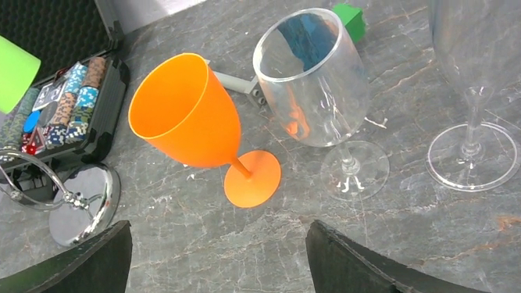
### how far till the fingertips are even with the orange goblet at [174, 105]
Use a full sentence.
Along the gripper's pointing direction, the orange goblet lies ahead of the fingertips by 7.2 inches.

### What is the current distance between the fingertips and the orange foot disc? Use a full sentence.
Right now, the orange foot disc is 9.9 inches from the gripper tips.

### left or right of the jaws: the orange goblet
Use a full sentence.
With respect to the fingers, the orange goblet is located on the left.

